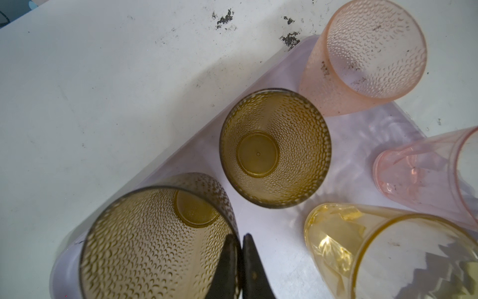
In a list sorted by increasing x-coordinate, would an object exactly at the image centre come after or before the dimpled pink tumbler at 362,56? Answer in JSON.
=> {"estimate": "before"}
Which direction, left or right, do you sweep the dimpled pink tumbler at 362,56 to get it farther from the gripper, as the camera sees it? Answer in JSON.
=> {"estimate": "right"}
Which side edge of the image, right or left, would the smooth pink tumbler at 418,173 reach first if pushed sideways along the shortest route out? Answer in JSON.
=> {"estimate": "right"}
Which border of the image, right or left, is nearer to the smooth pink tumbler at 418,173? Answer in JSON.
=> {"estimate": "right"}
